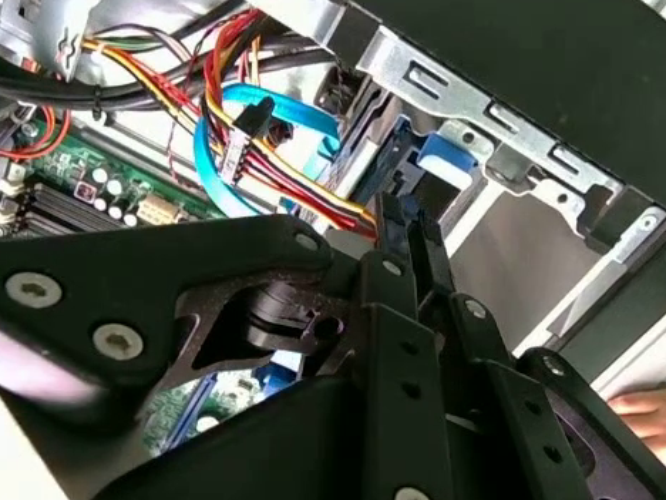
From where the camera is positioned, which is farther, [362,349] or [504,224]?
[504,224]

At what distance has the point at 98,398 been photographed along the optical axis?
0.07m

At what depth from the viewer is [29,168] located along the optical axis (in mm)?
327

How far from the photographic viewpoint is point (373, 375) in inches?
3.22

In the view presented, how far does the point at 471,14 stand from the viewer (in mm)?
133

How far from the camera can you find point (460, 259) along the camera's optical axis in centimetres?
32.6

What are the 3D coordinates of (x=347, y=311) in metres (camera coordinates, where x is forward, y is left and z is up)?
(0.114, -0.003, -0.012)

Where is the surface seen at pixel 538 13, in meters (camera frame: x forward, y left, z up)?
(0.132, -0.048, 0.055)

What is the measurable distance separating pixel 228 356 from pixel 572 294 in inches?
4.67

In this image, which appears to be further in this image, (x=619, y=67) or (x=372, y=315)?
(x=619, y=67)

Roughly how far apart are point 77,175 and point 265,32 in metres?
0.16

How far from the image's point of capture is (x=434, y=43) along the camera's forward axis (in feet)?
0.45

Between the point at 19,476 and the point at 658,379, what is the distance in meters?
0.44

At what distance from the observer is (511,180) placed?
0.18 meters

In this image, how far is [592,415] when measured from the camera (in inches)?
4.21

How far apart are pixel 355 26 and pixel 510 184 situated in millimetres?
69

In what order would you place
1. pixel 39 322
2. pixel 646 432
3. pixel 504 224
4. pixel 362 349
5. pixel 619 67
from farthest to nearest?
1. pixel 646 432
2. pixel 504 224
3. pixel 619 67
4. pixel 362 349
5. pixel 39 322

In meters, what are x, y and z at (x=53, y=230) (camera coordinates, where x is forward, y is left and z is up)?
(0.338, 0.164, 0.011)

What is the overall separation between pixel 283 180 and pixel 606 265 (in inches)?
4.01

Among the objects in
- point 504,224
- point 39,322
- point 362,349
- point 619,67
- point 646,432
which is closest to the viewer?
point 39,322

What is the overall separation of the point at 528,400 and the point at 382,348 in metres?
0.03

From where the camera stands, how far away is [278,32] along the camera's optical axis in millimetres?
234

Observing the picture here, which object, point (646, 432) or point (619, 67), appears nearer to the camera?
point (619, 67)
